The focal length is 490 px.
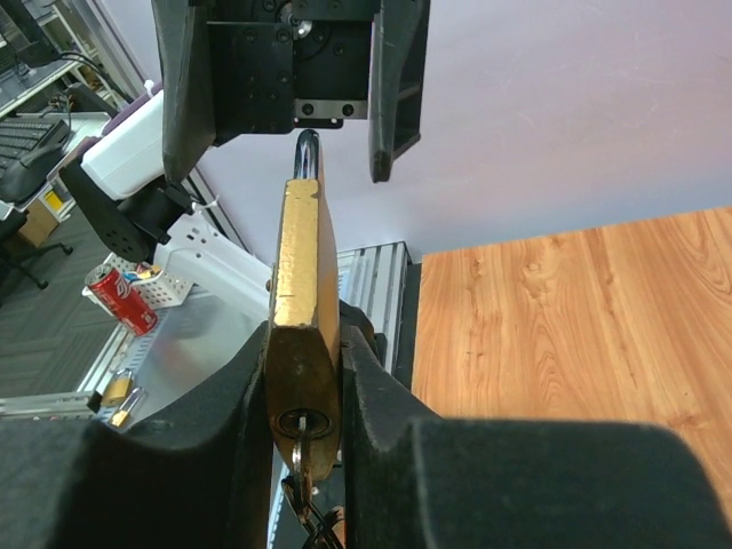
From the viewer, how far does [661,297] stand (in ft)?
2.039

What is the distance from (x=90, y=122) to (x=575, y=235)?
0.739m

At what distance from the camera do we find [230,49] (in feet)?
0.718

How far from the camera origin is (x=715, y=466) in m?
0.472

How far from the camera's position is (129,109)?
0.475 m

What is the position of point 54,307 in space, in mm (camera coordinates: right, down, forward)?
(-1884, 198, 2836)

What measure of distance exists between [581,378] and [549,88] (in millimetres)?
373

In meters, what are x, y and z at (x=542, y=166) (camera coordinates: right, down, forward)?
(0.258, -0.159, 0.738)

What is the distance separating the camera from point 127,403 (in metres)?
0.770

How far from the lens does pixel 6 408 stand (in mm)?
846

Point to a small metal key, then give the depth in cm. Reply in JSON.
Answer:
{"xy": [301, 429], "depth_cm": 10.5}

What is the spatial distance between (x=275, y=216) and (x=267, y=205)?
2.5cm

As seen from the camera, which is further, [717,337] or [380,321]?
[380,321]

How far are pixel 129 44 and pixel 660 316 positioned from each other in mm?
783

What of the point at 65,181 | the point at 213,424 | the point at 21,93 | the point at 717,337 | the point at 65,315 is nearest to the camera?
the point at 213,424

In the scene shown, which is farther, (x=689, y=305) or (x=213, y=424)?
(x=689, y=305)

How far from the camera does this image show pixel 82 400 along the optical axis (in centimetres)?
78.9

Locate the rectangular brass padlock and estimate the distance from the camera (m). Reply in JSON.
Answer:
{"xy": [301, 287], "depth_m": 0.101}

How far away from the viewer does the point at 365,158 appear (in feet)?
2.507
